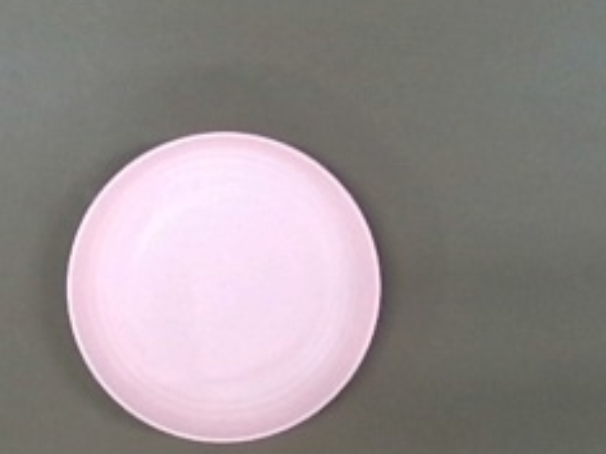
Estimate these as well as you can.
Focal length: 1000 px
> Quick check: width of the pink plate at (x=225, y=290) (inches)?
7.8in
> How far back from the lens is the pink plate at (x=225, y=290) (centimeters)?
65.2cm
